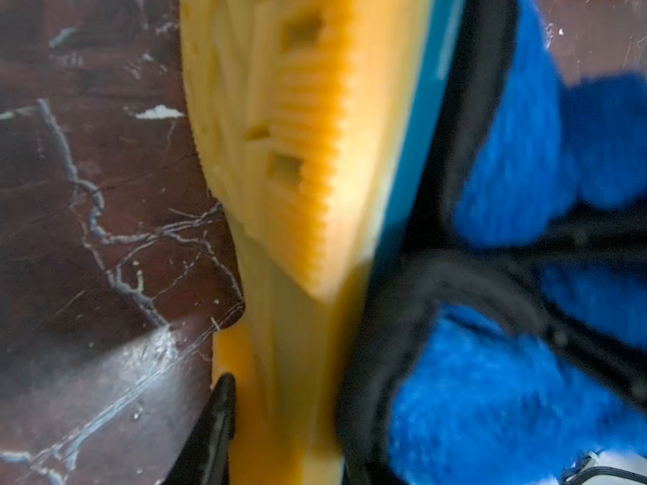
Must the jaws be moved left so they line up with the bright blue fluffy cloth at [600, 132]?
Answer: no
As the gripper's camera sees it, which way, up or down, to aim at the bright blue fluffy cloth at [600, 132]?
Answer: up
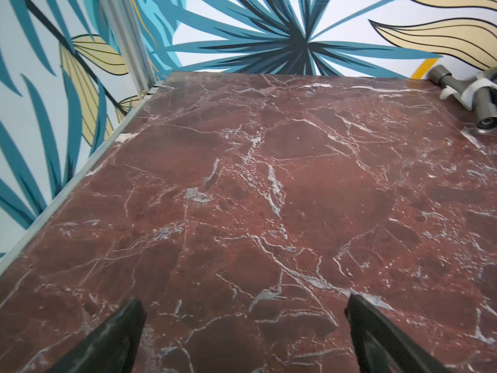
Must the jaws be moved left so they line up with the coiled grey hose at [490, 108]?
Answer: no
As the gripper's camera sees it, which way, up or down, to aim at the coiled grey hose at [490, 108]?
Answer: up
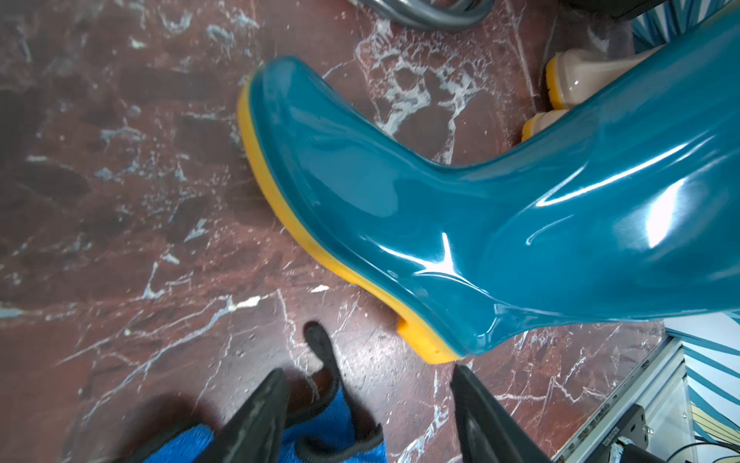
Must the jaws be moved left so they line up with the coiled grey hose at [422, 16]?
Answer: no
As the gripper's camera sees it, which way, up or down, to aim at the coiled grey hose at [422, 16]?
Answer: up
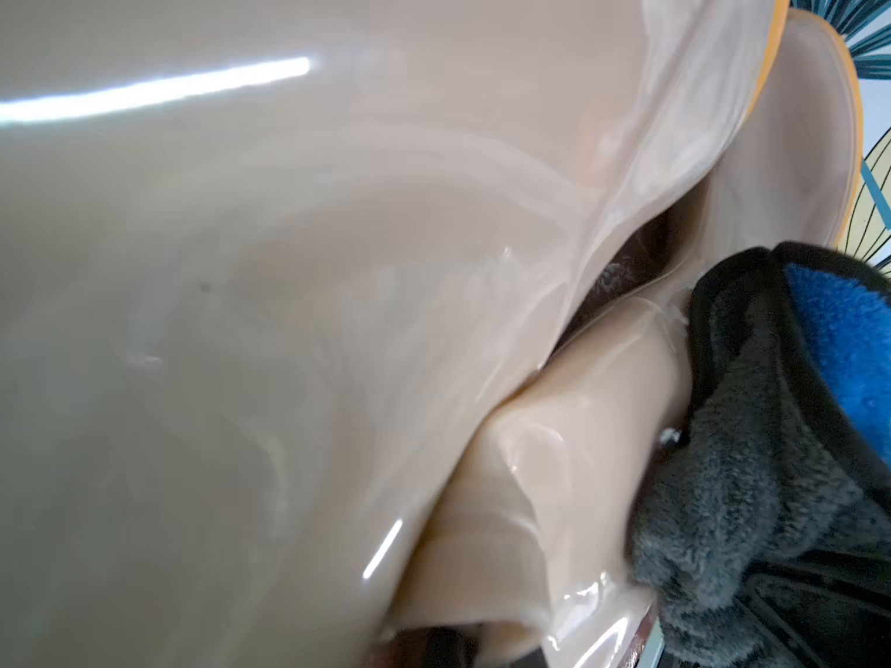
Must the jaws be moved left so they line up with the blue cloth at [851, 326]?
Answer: no
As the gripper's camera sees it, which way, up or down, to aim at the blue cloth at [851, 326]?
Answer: up
